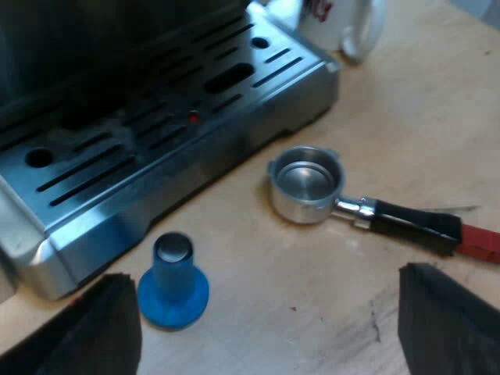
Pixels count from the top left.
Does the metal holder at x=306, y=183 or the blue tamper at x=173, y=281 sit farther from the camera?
metal holder
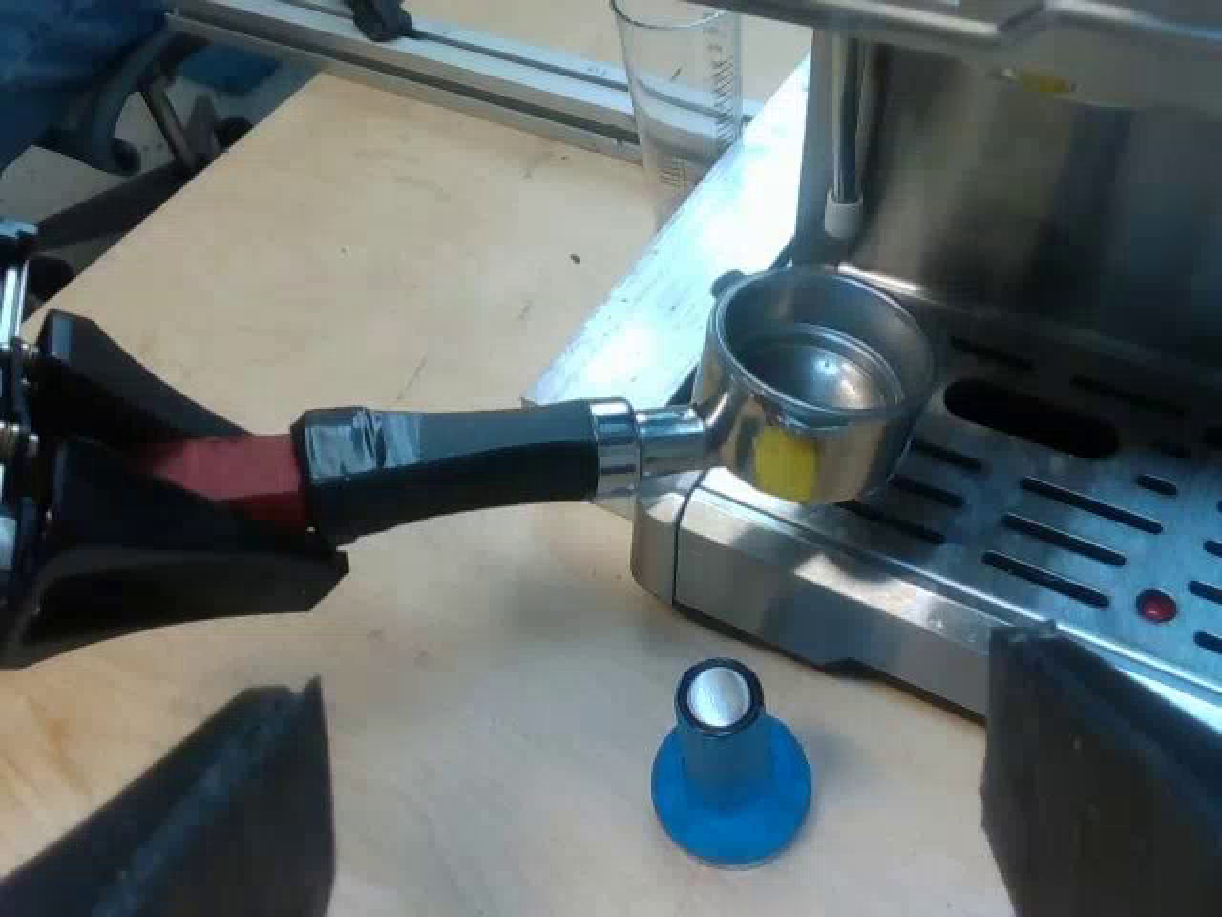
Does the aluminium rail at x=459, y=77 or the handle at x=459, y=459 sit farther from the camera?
aluminium rail
